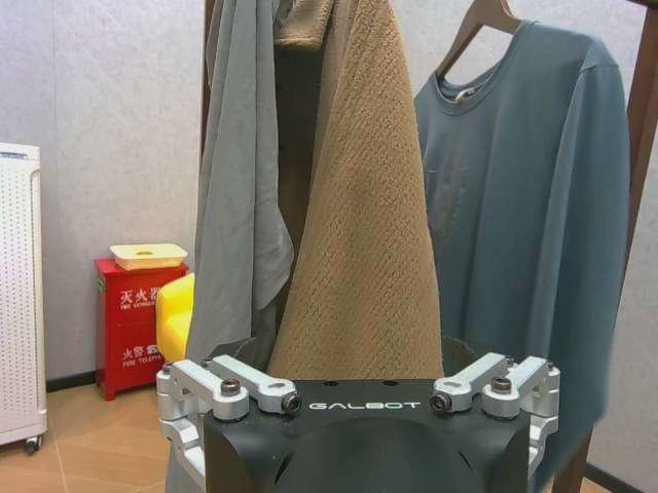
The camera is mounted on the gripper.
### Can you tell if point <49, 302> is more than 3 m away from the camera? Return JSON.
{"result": false}

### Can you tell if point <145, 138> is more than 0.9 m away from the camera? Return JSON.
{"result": true}

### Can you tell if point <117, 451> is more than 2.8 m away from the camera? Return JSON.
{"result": false}

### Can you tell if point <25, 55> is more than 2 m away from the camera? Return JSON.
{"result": false}

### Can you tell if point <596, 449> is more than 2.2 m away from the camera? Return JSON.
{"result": false}

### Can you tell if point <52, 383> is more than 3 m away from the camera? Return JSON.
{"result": false}

